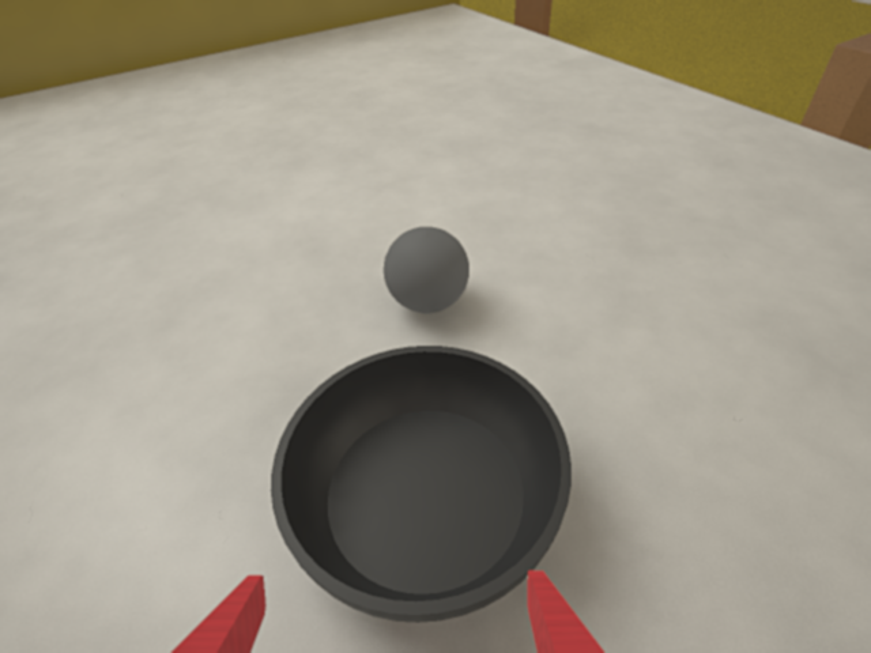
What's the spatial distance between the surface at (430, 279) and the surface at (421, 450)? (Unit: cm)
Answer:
9
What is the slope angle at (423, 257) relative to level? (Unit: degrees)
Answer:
36
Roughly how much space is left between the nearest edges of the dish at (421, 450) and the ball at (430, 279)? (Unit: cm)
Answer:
5
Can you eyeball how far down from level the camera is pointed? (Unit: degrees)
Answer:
44
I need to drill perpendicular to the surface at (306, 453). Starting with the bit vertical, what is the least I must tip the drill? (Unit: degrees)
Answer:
69
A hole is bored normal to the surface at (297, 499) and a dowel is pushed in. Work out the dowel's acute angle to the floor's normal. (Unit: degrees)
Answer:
70
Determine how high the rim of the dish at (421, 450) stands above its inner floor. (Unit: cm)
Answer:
3
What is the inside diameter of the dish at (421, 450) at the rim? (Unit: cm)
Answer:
11
